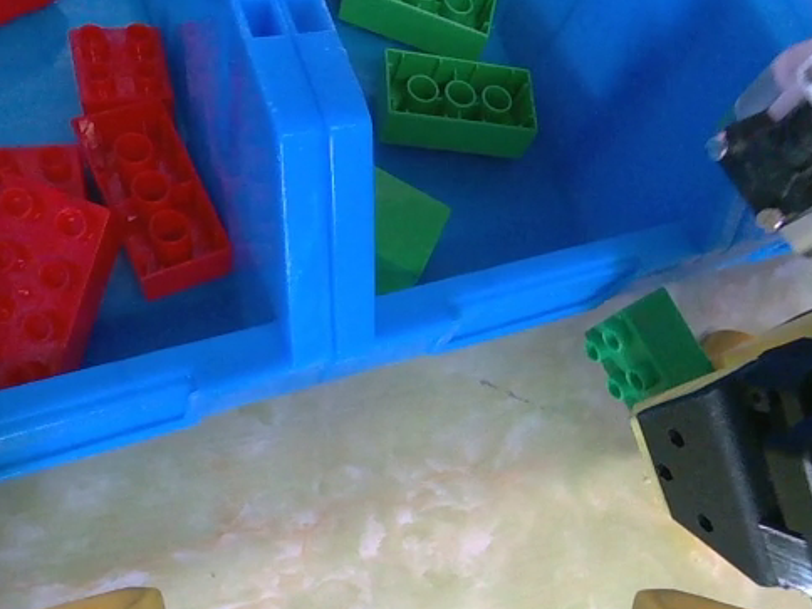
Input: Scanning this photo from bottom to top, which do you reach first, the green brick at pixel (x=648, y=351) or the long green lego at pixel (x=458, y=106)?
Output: the green brick
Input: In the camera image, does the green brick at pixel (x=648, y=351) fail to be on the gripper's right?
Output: no
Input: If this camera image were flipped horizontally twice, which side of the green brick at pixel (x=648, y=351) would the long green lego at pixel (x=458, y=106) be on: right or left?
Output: left
